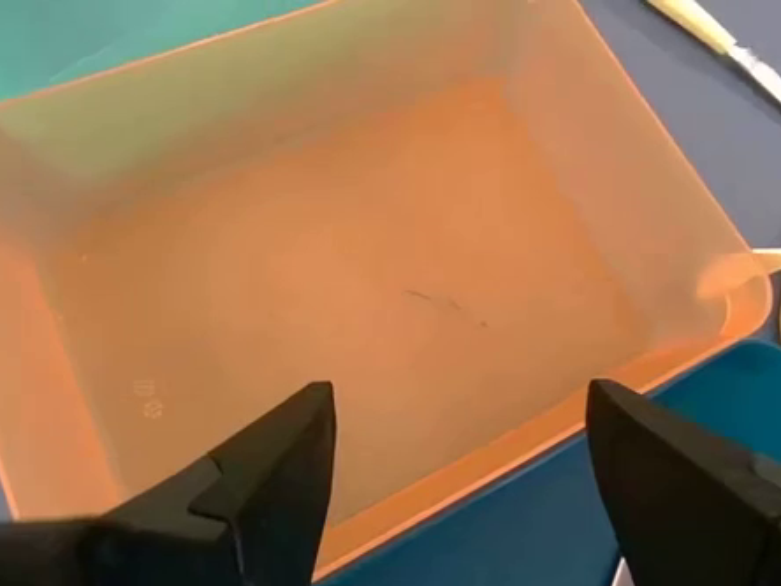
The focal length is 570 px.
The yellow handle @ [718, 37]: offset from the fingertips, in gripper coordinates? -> right 15.6 cm, up 9.1 cm, forward 25.4 cm
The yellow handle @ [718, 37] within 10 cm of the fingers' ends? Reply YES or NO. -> NO
